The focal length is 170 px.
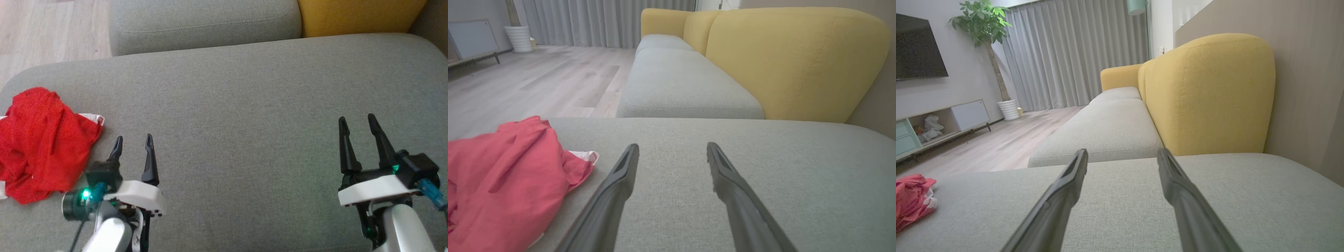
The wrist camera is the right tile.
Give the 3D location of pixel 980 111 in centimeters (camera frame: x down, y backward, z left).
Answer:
(-41.4, -243.7, 201.5)

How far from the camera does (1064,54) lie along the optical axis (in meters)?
3.51

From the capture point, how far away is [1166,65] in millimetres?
673

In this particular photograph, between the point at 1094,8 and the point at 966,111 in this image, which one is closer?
the point at 966,111

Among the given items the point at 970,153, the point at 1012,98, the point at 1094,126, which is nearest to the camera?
the point at 1094,126

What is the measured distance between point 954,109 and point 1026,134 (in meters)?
0.91

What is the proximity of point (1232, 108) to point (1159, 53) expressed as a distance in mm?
2282

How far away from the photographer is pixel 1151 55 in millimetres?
3209

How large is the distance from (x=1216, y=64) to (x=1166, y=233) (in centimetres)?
46.1

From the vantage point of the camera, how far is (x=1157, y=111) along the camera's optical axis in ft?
2.73

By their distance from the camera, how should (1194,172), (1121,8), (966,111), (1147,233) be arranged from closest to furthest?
(1147,233) → (1194,172) → (966,111) → (1121,8)

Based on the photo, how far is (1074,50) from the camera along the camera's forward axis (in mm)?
3477

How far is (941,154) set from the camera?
1.90 meters

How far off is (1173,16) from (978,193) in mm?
1888

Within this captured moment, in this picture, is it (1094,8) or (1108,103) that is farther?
(1094,8)

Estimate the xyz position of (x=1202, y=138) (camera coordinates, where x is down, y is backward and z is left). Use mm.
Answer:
(-4, -550, -265)

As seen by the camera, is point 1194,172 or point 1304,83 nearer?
point 1194,172

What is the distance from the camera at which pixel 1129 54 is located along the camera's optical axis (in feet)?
11.38

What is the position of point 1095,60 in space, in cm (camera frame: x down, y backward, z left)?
(-165.1, -353.8, 51.4)

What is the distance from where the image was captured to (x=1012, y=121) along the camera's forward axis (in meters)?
3.13

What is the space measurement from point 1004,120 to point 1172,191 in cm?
400.6

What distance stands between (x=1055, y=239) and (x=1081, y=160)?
4.4cm

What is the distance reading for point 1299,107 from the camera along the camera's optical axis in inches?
17.54
